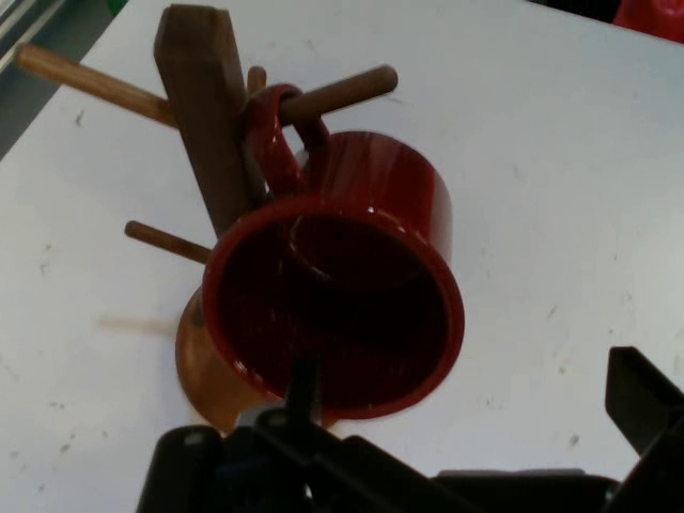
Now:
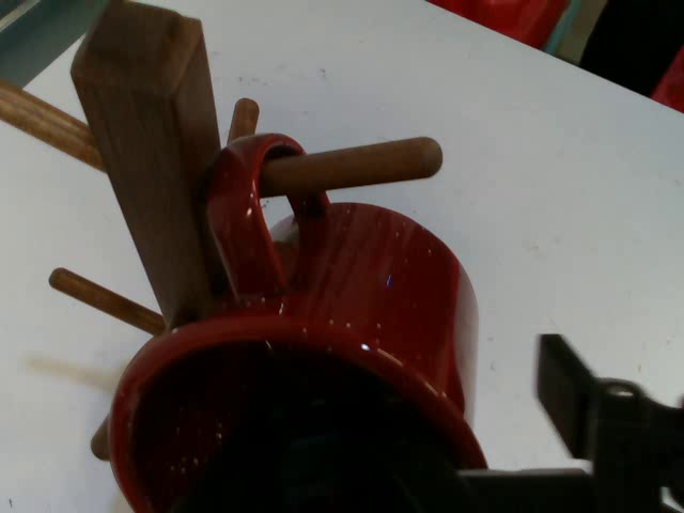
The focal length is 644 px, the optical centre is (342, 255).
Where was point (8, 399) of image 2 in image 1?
[88, 352]
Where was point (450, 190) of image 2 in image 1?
[435, 131]
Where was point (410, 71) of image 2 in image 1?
[387, 30]
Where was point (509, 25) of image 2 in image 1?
out of view
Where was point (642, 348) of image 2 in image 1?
[616, 242]
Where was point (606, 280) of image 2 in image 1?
[579, 189]
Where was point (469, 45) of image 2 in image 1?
out of view
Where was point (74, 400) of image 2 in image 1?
[143, 345]
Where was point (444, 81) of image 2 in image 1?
[417, 36]
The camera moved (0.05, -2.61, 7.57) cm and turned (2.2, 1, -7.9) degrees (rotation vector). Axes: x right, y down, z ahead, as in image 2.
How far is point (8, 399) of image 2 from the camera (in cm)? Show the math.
Match in image 1: (88, 352)
Lens distortion: small
Corrected for the turn = (88, 352) rotated by (-2.2, -1, 7.9) degrees = (61, 341)
Shift in y = 341 − 399 = -58 px
Pixels from centre = 341 − 255 = 86 px
Depth = (focal length × move down − pixels from centre × move ahead) ÷ shift = (644 × (-2.61) − 86 × 7.57) ÷ (-58) = (-1680.84 − 651.02) ÷ (-58) = -2331.86 ÷ (-58) = 40.2 cm
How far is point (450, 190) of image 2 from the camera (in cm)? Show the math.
Match in image 1: (435, 131)
Lens distortion: small
Corrected for the turn = (435, 131) rotated by (-2.2, -1, 7.9) degrees = (437, 170)
Shift in y = 170 − 190 = -20 px
Pixels from centre = 170 − 255 = -85 px
Depth = (focal length × move down − pixels from centre × move ahead) ÷ shift = (644 × (-2.61) − (-85) × 7.57) ÷ (-20) = (-1680.84 − (-643.45)) ÷ (-20) = -1037.39 ÷ (-20) = 51.9 cm
